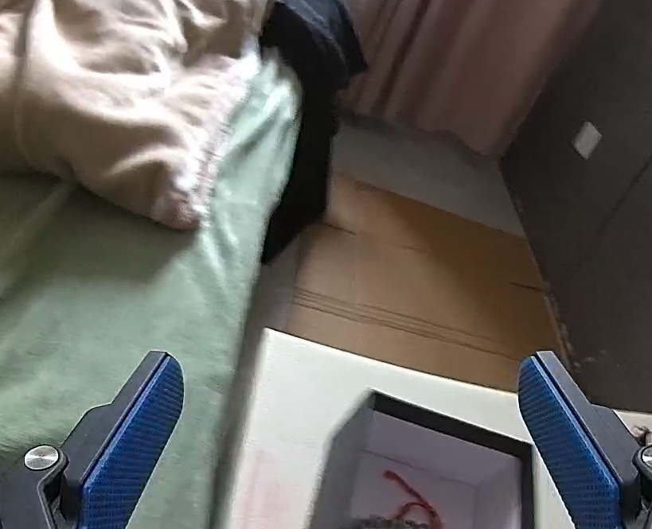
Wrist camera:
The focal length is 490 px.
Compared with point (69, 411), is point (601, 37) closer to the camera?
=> no
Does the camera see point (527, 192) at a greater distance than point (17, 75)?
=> yes
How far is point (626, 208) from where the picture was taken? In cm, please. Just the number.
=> 101
